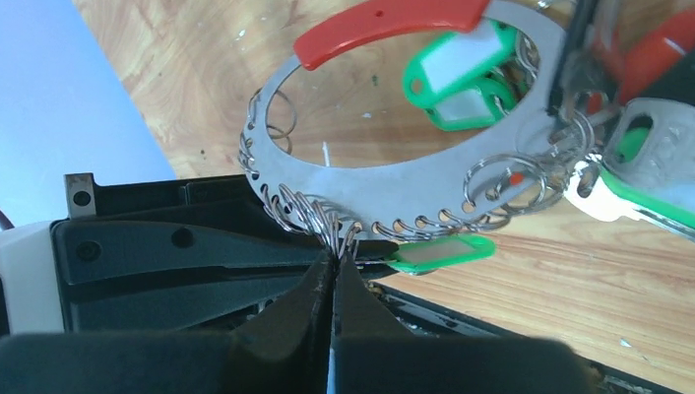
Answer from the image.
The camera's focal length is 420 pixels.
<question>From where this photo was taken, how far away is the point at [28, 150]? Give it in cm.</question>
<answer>The camera depth at the point at [28, 150] is 69.7 cm.</answer>
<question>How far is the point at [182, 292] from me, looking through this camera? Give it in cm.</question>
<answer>The point at [182, 292] appears at a camera distance of 16.3 cm.</answer>
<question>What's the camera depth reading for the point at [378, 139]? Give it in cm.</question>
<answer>The point at [378, 139] lies at roughly 24.0 cm from the camera.</answer>
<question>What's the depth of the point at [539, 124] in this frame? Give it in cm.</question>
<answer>The camera is separated from the point at [539, 124] by 12.3 cm.</answer>
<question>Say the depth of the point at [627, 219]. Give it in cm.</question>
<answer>The distance from the camera to the point at [627, 219] comes out to 14.9 cm.</answer>
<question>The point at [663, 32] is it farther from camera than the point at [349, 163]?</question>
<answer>nope</answer>
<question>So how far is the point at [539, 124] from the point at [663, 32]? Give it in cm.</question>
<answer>The distance of the point at [539, 124] from the point at [663, 32] is about 3.7 cm.</answer>
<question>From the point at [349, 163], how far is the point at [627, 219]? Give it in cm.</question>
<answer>A string stretched from the point at [349, 163] to the point at [627, 219] would measure 16.6 cm.</answer>
